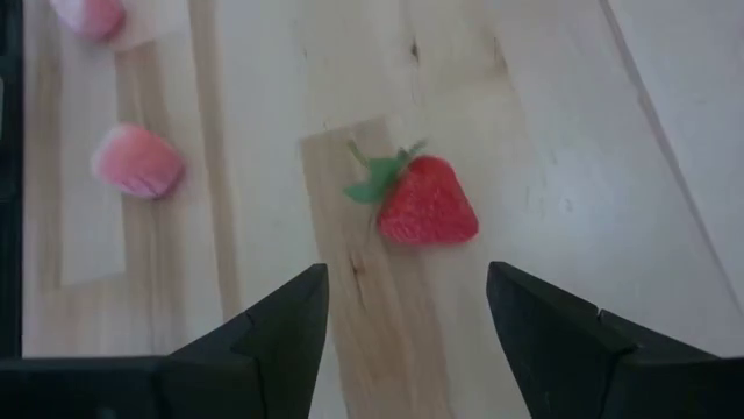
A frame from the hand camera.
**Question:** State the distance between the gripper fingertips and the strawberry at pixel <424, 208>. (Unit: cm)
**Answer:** About 2.2 cm.

